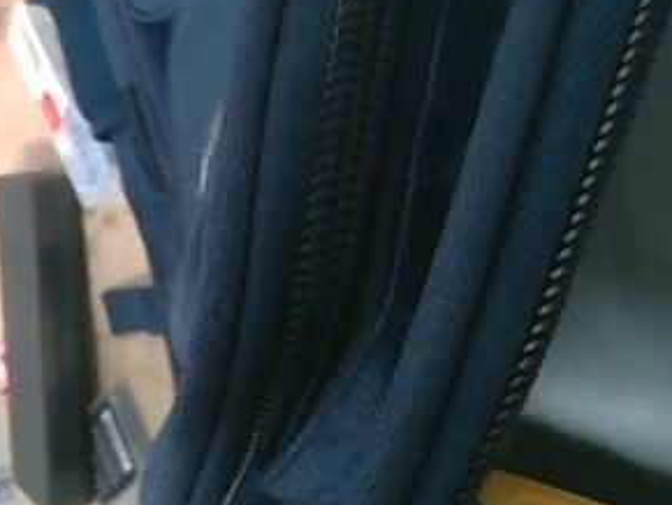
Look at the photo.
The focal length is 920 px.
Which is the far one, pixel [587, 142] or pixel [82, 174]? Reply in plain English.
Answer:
It's pixel [82, 174].
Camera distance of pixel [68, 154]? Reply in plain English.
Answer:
Looks like 470 mm.
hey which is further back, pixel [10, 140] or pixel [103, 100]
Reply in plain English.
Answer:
Pixel [10, 140] is more distant.
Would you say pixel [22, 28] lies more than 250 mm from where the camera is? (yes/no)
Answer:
yes
